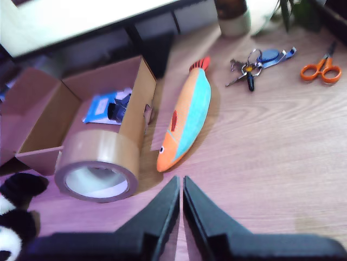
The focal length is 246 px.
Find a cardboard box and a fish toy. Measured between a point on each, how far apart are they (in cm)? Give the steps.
Cardboard box: pixel (138, 103), depth ≈ 42.8 cm
Fish toy: pixel (184, 116), depth ≈ 35.3 cm
Difference in the image plane ≈ 8.2 cm
Depth difference = 42.8 - 35.3 = 7.5 cm
Straight-line distance = sqrt(difference in the image plane^2 + depth difference^2) = sqrt(8.2^2 + 7.5^2) = 11.1 cm
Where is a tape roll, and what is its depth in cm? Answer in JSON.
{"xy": [98, 166], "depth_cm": 30.3}
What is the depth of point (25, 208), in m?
0.425
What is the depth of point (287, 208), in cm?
27.7
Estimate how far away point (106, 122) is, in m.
0.491
